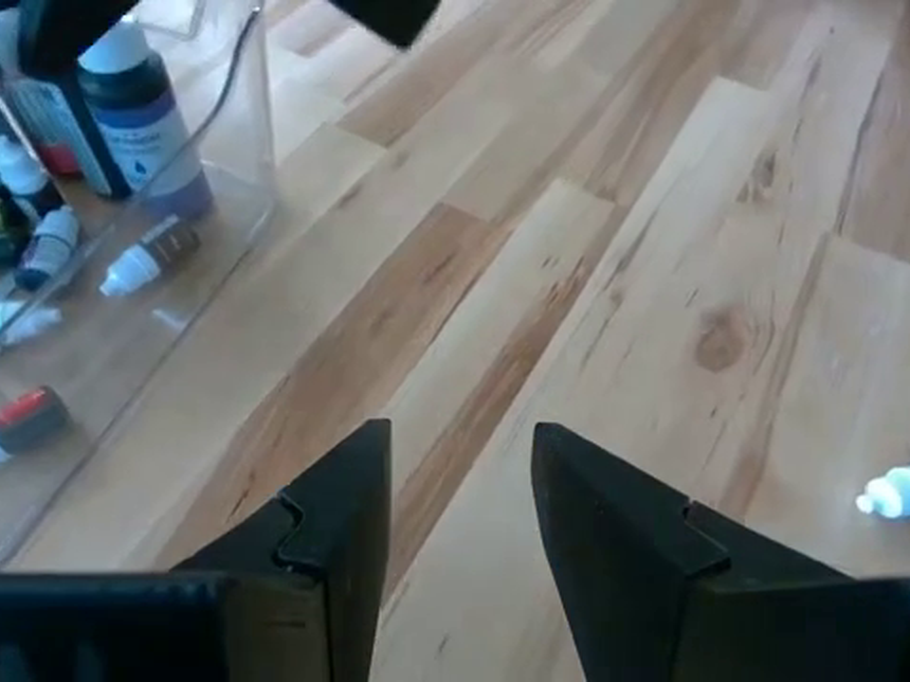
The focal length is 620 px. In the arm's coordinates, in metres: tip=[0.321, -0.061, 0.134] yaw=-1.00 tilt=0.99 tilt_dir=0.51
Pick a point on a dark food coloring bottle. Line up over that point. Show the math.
Dark food coloring bottle: at (29, 419)
Where the gripper would land: (413, 625)
Gap right in the picture ≈ -0.154 m
Gap up in the picture ≈ 0.071 m
Picture right, in the arm's axes = (cos(yaw), sin(yaw)) = (cos(-1.00), sin(-1.00)) = (0.540, -0.841)
Picture up, in the arm's axes = (-sin(yaw), cos(yaw)) = (0.841, 0.540)
Move = gap right × picture right + gap up × picture up = -0.154 × (0.540, -0.841) + 0.071 × (0.841, 0.540) = (-0.023, 0.168) m
Target = tip + move = (0.321, -0.061) + (-0.023, 0.168) = (0.298, 0.107) m
Distance to move = √((-0.023)² + 0.168²) = 0.170 m
Already lined up (within 0.02 m)? 0.170 ≥ 0.02, so no
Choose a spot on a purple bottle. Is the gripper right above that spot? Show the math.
Purple bottle: at (122, 72)
Where the gripper would land: (413, 625)
Gap right in the picture ≈ -0.123 m
Gap up in the picture ≈ 0.177 m
Picture right, in the arm's axes = (cos(yaw), sin(yaw)) = (cos(-1.00), sin(-1.00)) = (0.540, -0.841)
Picture up, in the arm's axes = (-sin(yaw), cos(yaw)) = (0.841, 0.540)
Move = gap right × picture right + gap up × picture up = -0.123 × (0.540, -0.841) + 0.177 × (0.841, 0.540) = (0.082, 0.199) m
Target = tip + move = (0.321, -0.061) + (0.082, 0.199) = (0.403, 0.138) m
Distance to move = √(0.082² + 0.199²) = 0.215 m
Lined up (within 0.02 m)? 0.215 ≥ 0.02, so no
